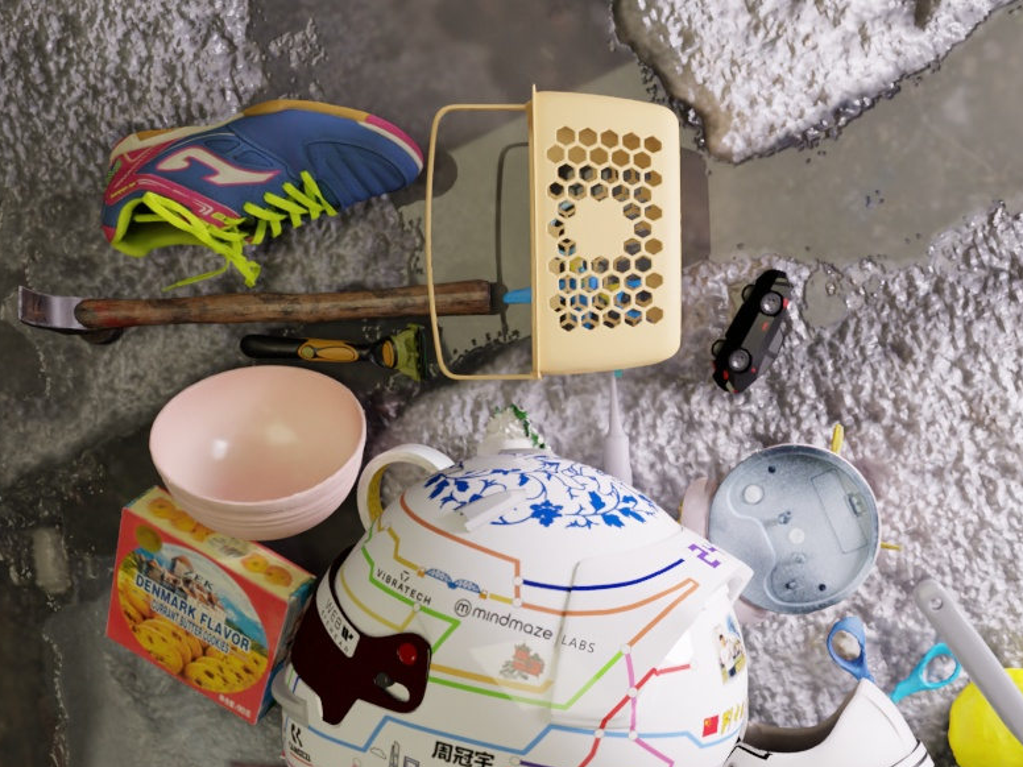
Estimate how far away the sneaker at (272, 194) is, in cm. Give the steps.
Edges: (101, 226), (422, 151)
Real size across the line of sight ≈ 23.8 cm
Size in pixels = √((422 − 101)² + (226 − 151)²) = 330 px
Focal length ≈ 1210 px
Distance from the camera = focal length × real size / size in pixels = 1210 × 23.8 / 330 = 87.3 cm
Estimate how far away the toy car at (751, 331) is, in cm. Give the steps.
Edges: (784, 271), (719, 387)
Real size across the line of sight ≈ 9.3 cm
Size in pixels = √((784 − 719)² + (387 − 271)²) = 133 px
Distance from the camera = focal length × real size / size in pixels = 1210 × 9.3 / 133 = 84.6 cm
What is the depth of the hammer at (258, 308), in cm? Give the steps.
Edges: (17, 314), (505, 308)
Real size across the line of sight ≈ 35.5 cm
Size in pixels = √((505 − 17)² + (314 − 308)²) = 488 px
Distance from the camera = focal length × real size / size in pixels = 1210 × 35.5 / 488 = 88.0 cm
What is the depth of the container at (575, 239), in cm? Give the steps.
Edges: (536, 88), (536, 379)
Real size across the line of sight ≈ 19.5 cm
Size in pixels = 379 − 88 = 291 px
Distance from the camera = focal length × real size / size in pixels = 1210 × 19.5 / 291 = 81.1 cm
